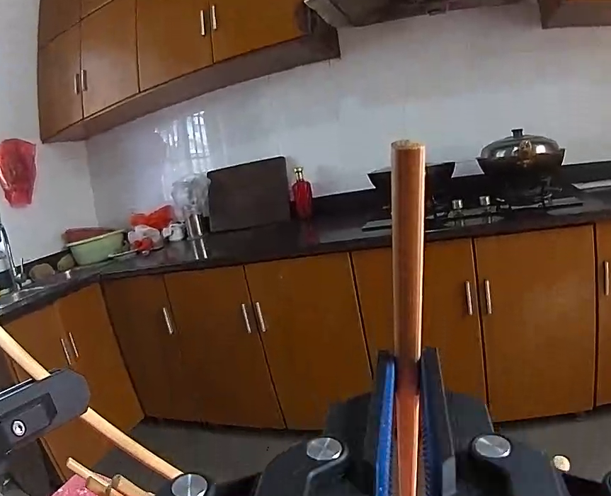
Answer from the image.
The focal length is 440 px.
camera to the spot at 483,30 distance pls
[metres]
1.57
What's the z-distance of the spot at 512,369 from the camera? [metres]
1.28
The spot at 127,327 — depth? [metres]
1.80
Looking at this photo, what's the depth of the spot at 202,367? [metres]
1.69
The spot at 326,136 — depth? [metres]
1.90
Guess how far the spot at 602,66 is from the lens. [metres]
1.41
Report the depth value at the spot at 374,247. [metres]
1.34
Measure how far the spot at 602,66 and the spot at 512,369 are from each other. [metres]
1.32
